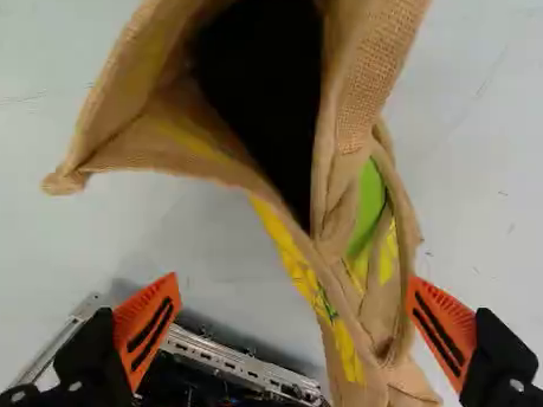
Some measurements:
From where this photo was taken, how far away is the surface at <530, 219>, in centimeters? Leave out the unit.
45.5
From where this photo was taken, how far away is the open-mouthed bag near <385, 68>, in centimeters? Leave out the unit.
12.7
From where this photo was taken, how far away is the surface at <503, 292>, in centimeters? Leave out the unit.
51.5
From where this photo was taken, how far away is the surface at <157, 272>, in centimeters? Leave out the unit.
55.8
